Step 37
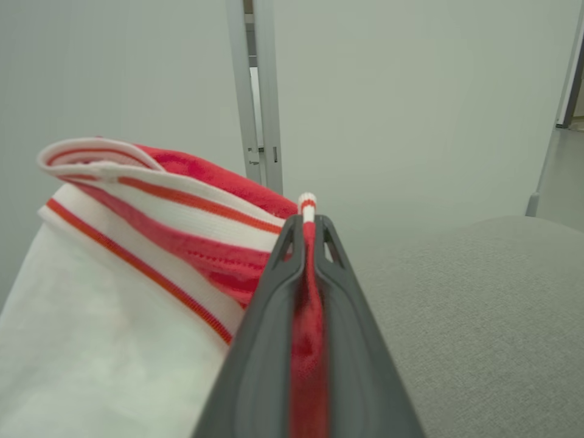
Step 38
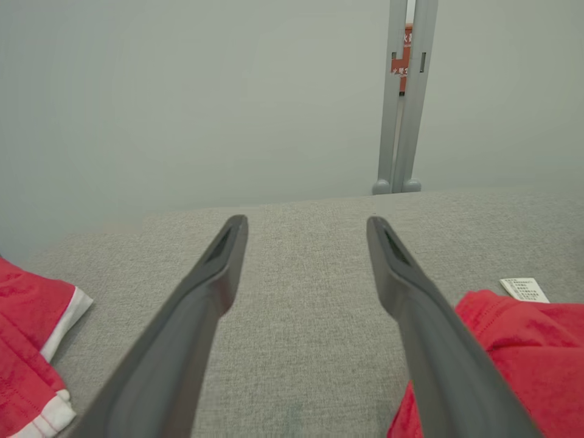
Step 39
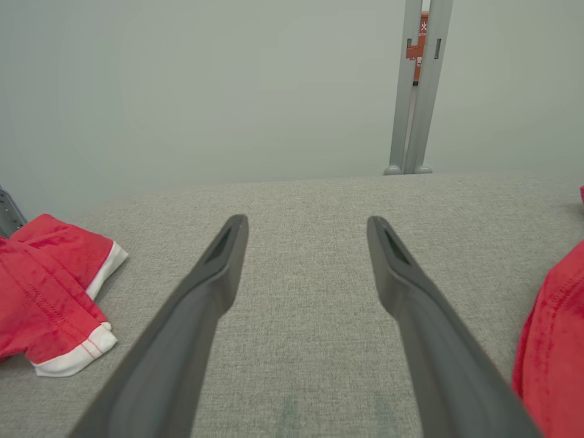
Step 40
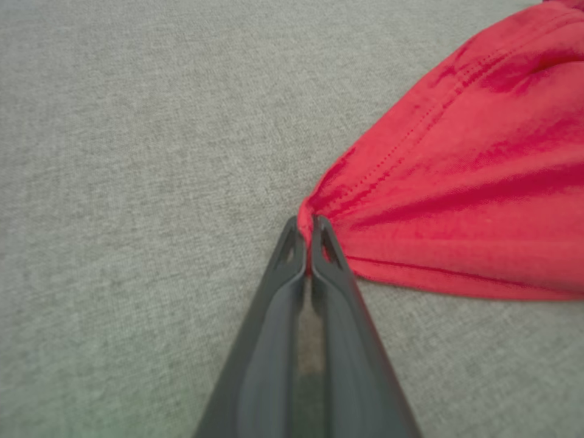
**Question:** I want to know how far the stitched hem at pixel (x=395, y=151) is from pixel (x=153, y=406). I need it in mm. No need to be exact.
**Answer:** 111

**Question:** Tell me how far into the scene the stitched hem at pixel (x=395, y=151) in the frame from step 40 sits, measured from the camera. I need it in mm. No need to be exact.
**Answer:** 115

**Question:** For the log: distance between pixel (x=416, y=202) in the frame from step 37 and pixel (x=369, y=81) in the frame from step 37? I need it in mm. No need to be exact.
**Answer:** 365

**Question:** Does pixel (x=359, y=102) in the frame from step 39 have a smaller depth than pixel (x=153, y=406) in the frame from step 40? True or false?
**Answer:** False.

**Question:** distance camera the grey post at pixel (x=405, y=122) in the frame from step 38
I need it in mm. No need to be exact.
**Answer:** 593

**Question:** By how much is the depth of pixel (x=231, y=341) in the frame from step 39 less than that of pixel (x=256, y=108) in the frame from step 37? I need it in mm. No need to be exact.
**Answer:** 414

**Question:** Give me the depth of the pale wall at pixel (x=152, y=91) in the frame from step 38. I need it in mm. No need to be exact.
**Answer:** 556

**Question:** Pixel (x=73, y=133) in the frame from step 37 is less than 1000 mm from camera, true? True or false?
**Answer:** True.

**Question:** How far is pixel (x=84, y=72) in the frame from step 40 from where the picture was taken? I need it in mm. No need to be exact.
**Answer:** 126

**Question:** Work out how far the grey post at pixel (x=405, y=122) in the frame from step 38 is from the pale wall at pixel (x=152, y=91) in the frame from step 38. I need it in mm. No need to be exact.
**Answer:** 498

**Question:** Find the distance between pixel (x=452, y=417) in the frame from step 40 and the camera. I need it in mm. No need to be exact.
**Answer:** 74

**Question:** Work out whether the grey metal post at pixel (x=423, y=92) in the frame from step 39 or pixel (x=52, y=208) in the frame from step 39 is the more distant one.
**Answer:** pixel (x=52, y=208) in the frame from step 39

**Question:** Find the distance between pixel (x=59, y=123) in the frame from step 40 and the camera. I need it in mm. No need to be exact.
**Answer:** 110

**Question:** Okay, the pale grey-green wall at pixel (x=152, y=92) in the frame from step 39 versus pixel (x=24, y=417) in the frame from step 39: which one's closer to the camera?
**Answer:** pixel (x=24, y=417) in the frame from step 39

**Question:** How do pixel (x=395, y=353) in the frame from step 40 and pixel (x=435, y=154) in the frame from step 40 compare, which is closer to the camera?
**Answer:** pixel (x=395, y=353) in the frame from step 40

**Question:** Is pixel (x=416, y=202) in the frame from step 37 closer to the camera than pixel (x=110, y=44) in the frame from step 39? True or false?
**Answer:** False.

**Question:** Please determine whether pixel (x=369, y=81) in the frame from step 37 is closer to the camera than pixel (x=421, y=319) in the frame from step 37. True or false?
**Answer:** False.

